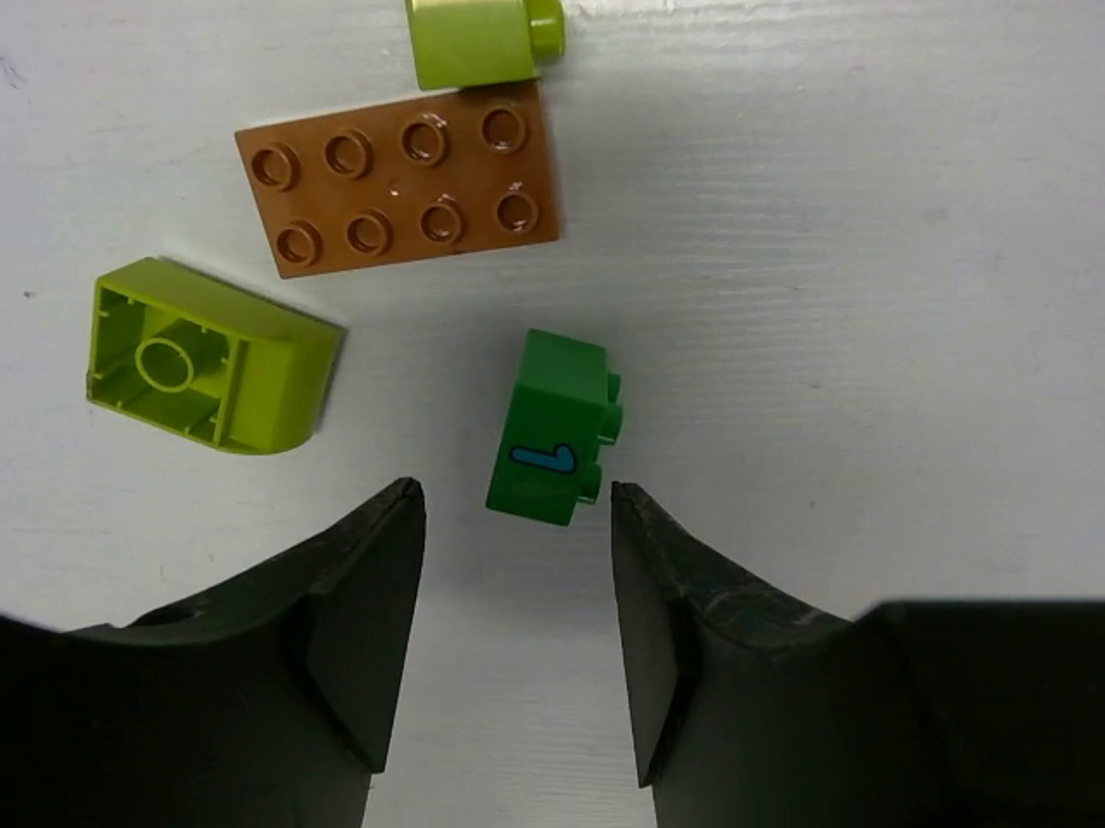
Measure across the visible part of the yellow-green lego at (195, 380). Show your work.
Actual size ≈ 3.6 cm
Edge pixels: (176, 433), (231, 286)
Size in the image = √((231 - 176)² + (433 - 286)²) = 157 px
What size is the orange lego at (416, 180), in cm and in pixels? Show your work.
Actual size ≈ 6.3 cm
Edge pixels: (260, 206), (549, 158)
Size in the image = √((549 - 260)² + (206 - 158)²) = 293 px
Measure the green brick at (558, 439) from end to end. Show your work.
Actual size ≈ 4.3 cm
Edge pixels: (538, 520), (583, 341)
Size in the image = √((583 - 538)² + (520 - 341)²) = 185 px
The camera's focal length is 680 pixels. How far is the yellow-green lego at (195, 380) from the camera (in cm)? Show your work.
Depth = focal length × actual size / size in the image = 680 × 3.6 / 157 = 15.6 cm
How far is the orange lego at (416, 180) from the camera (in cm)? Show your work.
Depth = focal length × actual size / size in the image = 680 × 6.3 / 293 = 14.6 cm
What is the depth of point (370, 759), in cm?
10.5
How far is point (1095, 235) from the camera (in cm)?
14.2
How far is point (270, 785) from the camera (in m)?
0.072
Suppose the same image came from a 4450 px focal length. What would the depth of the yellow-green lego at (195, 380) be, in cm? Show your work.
Depth = focal length × actual size / size in the image = 4450 × 3.6 / 157 = 102.0 cm
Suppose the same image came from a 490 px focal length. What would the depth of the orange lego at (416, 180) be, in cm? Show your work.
Depth = focal length × actual size / size in the image = 490 × 6.3 / 293 = 10.5 cm
